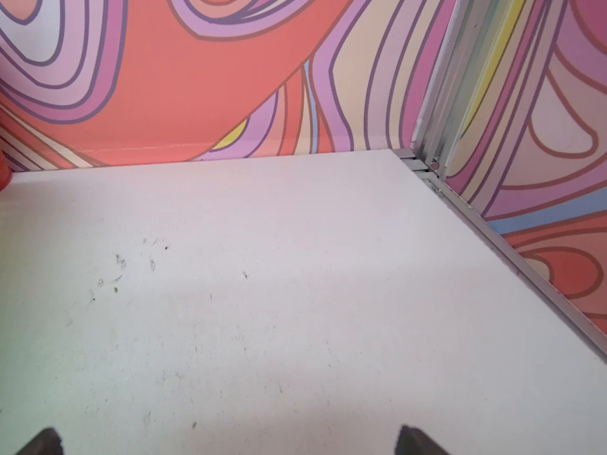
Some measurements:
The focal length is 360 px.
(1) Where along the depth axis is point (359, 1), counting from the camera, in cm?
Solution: About 39.9 cm.
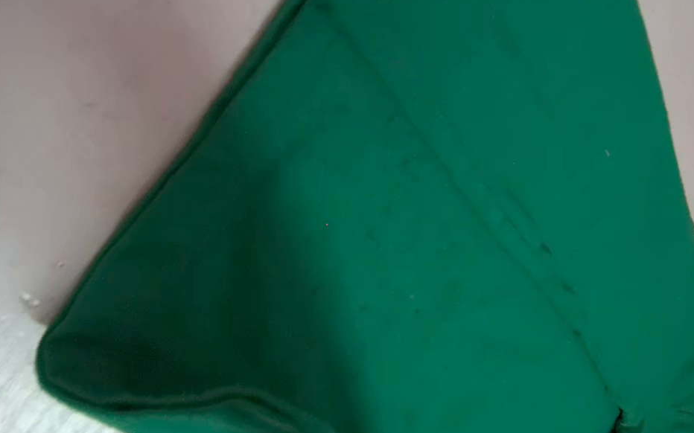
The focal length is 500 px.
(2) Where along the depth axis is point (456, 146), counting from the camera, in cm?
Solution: About 18.4 cm.
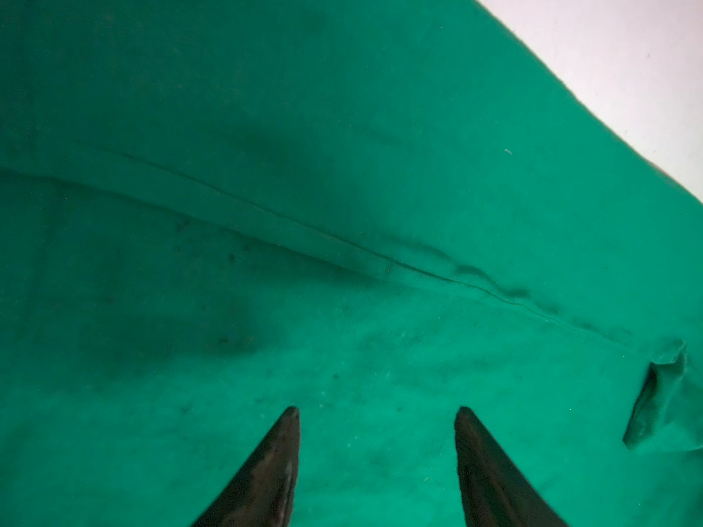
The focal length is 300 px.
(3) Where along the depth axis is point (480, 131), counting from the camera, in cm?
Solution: About 13.0 cm.
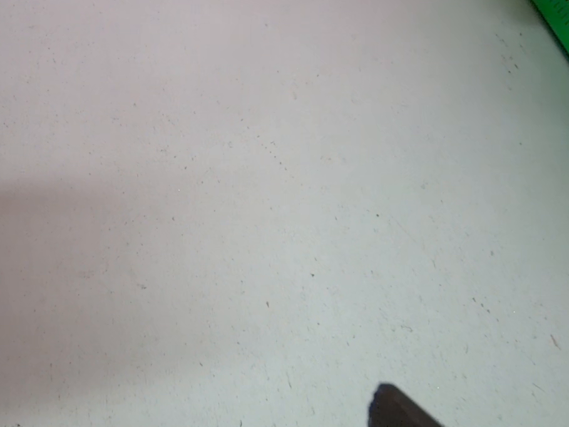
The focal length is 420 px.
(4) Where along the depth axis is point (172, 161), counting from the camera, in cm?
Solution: About 24.3 cm.
